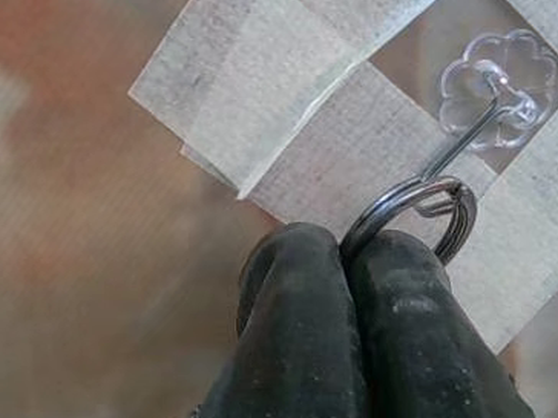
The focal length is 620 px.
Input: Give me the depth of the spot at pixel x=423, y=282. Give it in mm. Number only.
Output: 79
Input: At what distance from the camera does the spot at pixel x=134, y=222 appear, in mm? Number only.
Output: 122
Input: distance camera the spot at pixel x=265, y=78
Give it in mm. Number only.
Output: 114
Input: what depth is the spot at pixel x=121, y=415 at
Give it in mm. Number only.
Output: 144
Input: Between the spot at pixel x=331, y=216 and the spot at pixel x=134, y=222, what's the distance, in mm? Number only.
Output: 40
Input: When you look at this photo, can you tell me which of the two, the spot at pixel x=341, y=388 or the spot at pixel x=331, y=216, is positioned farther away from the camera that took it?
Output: spot at pixel x=331, y=216
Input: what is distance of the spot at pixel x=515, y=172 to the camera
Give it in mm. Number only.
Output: 130
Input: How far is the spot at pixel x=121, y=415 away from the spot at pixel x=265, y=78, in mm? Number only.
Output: 86
